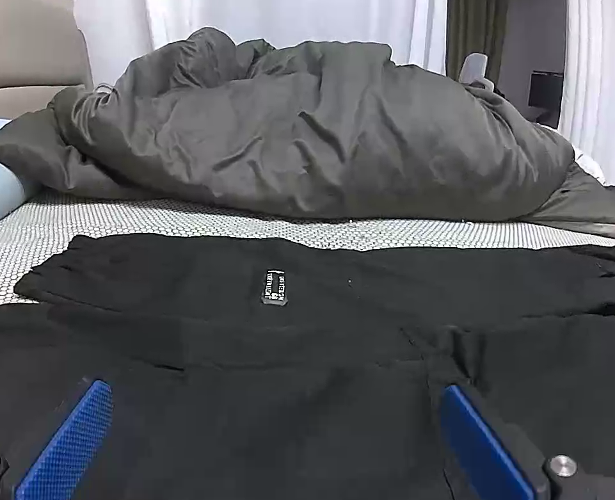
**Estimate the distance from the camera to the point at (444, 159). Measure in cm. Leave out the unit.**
65.7

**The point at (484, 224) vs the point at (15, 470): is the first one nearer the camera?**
nope

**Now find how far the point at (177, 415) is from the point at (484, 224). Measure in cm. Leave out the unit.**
70.0

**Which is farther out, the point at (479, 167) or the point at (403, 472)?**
point at (479, 167)

